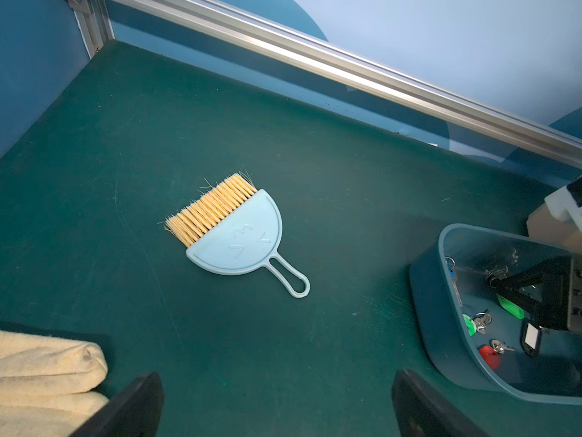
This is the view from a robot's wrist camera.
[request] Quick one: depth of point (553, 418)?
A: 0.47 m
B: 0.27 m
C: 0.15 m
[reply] B
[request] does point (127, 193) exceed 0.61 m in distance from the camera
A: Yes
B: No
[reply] B
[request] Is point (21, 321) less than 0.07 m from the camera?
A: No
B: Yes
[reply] A
